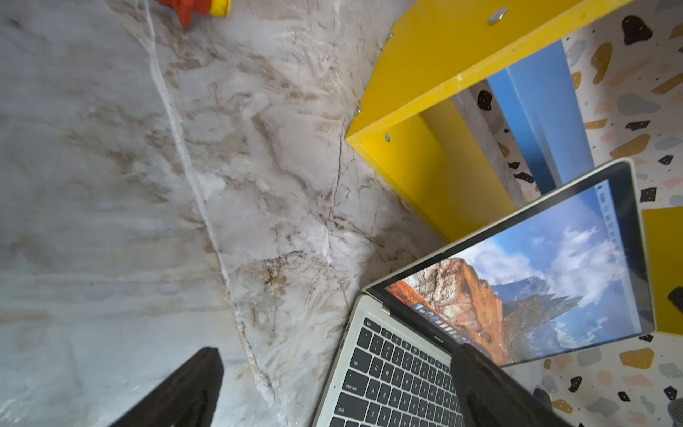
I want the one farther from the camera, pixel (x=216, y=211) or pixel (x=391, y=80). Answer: Pixel (x=391, y=80), by depth.
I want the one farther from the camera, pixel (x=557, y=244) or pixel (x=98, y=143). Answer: Pixel (x=557, y=244), by depth.
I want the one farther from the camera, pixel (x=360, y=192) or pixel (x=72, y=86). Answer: Pixel (x=360, y=192), by depth.
